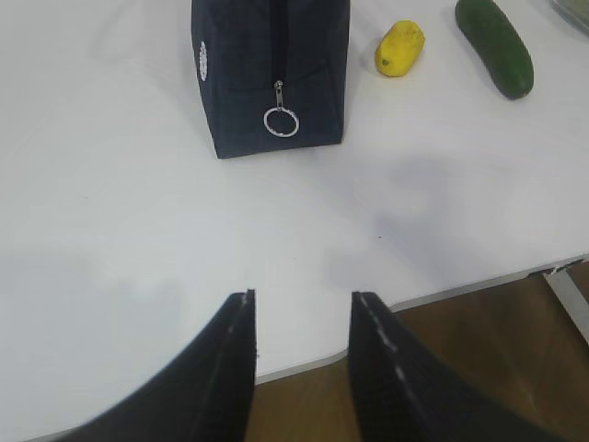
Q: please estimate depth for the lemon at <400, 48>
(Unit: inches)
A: About 18.5 inches
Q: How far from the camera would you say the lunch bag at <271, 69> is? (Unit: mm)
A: About 345 millimeters
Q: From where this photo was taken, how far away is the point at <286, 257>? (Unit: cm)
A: About 37.2 centimeters
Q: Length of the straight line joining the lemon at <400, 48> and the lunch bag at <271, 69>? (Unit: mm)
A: About 186 millimeters
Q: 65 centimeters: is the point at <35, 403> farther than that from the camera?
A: No
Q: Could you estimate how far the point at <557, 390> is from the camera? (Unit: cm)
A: About 91.5 centimeters
